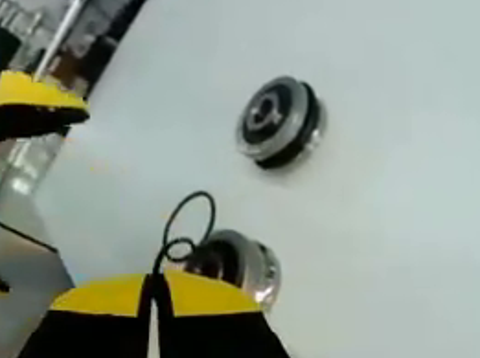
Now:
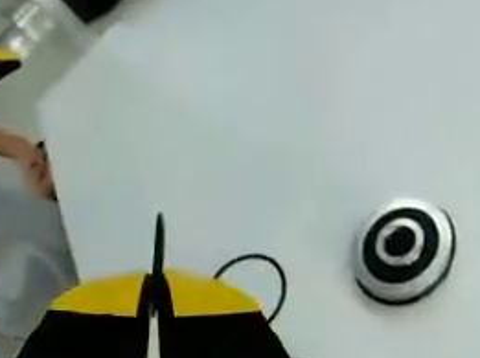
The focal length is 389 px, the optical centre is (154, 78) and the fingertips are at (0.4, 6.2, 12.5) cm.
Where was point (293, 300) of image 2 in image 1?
[219, 215]
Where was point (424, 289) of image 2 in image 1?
[293, 139]
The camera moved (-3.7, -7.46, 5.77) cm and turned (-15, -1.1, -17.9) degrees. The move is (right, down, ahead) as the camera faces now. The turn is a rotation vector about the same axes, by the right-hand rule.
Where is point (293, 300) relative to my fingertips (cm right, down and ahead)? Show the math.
Same point in image 1: (219, 215)
Lens distortion: too large to triangulate
Estimated depth ≈ 14.5 cm
Right of the camera ≈ 6.2 cm
Down from the camera ≈ 9.9 cm
From the fingertips = (right, down, depth) - fingertips = (6.2, 9.9, 14.5) - (0.4, 6.2, 12.5) = (5.8, 3.7, 2.0) cm
Between the fingers? no
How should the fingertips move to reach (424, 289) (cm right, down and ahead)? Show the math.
Same point in image 1: (293, 139)
Lens distortion: too large to triangulate
Estimated depth ≈ 9.8 cm
Right of the camera ≈ 9.6 cm
Down from the camera ≈ 7.5 cm
From the fingertips = (right, down, depth) - fingertips = (9.6, 7.5, 9.8) - (0.4, 6.2, 12.5) = (9.2, 1.3, -2.7) cm
Between the fingers? no
